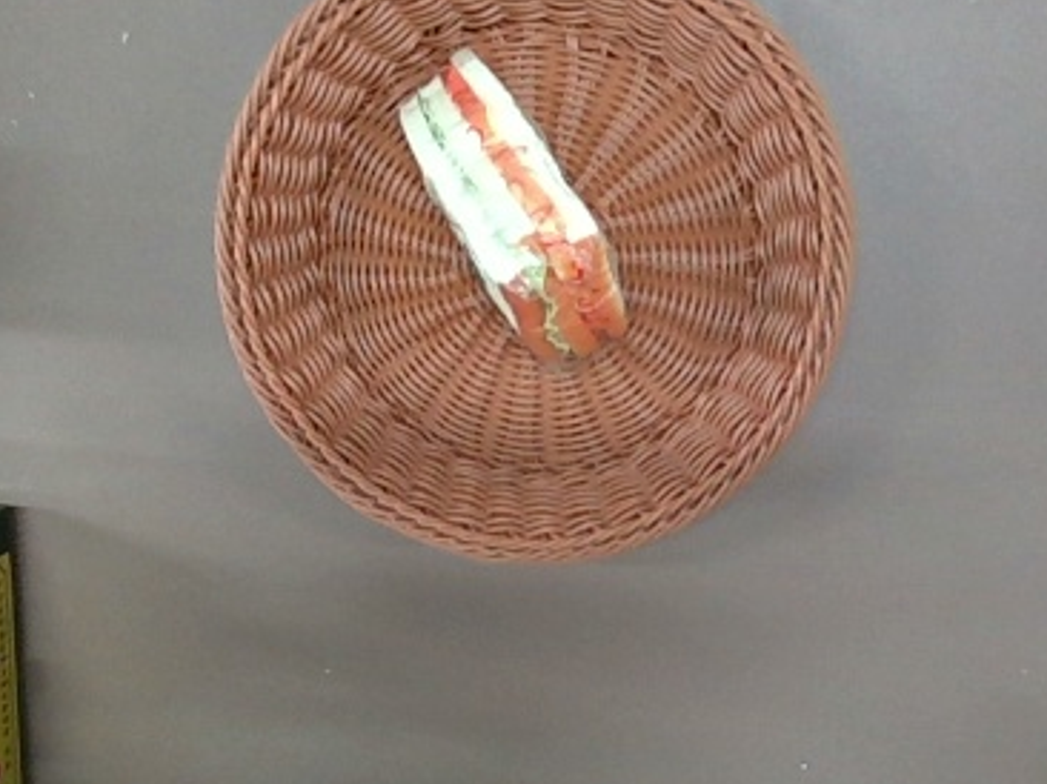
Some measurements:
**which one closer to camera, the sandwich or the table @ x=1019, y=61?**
the sandwich

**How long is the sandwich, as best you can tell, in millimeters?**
148mm

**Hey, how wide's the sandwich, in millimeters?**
49mm

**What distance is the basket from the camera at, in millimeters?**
569mm

